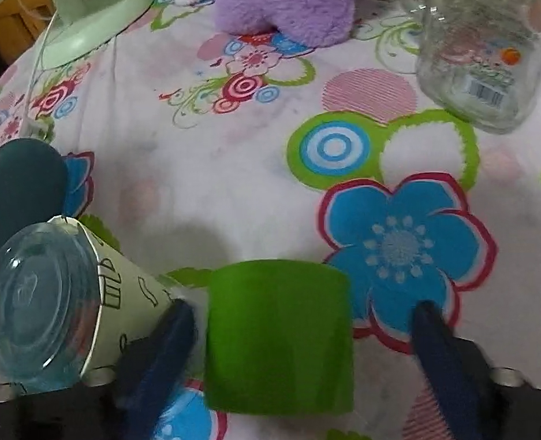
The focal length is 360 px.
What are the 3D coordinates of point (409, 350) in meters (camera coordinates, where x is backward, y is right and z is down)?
(-0.129, 0.055, 0.053)

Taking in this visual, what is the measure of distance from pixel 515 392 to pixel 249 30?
28.2 centimetres

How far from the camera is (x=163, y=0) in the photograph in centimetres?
34.9

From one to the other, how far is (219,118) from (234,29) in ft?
0.33

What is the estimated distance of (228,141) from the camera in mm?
205

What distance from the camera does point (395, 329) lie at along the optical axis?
0.14m

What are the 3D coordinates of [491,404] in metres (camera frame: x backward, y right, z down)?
(-0.061, 0.049, 0.042)

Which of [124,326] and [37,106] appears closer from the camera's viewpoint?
[124,326]

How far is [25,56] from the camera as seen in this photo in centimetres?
37.7

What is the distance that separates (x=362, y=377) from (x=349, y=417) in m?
0.02

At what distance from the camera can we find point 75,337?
87 mm

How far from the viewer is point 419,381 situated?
12.2 cm

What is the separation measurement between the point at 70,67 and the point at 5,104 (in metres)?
0.10

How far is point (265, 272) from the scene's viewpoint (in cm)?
10.7

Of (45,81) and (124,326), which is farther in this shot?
(45,81)

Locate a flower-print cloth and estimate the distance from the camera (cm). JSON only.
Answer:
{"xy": [247, 177], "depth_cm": 18.9}

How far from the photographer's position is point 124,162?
0.703 ft

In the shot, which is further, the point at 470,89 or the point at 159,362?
the point at 470,89
